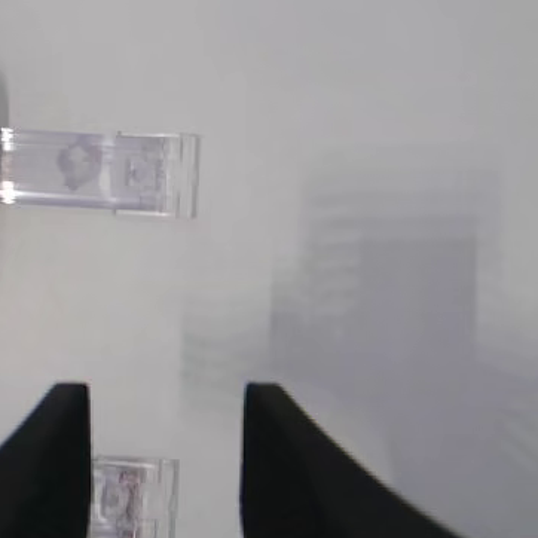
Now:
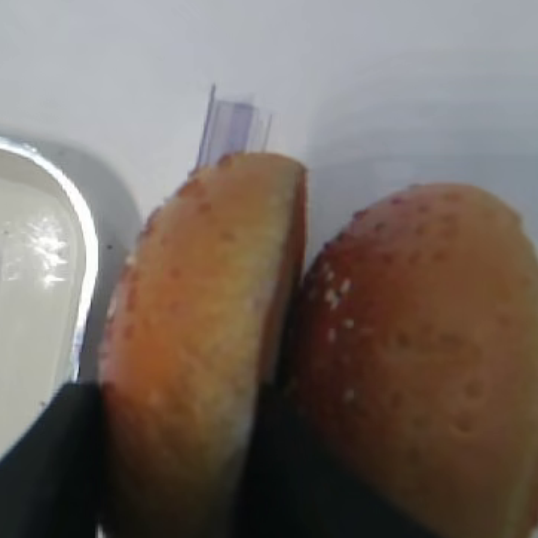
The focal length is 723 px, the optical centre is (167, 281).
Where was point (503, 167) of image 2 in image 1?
out of view
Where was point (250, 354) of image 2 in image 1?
out of view
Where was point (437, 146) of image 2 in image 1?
out of view
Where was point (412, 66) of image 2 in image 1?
out of view
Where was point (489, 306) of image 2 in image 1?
out of view
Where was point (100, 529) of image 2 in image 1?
on the gripper
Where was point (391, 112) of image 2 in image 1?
out of view
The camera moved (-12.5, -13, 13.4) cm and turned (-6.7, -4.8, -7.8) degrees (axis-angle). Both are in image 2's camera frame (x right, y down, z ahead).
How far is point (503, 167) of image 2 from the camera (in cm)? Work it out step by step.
Match in image 1: out of view, so can't triangulate
Depth by eye ≈ 18.7 cm
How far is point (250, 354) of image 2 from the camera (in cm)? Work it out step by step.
Match in image 1: out of view, so can't triangulate
Depth by eye ≈ 9.5 cm
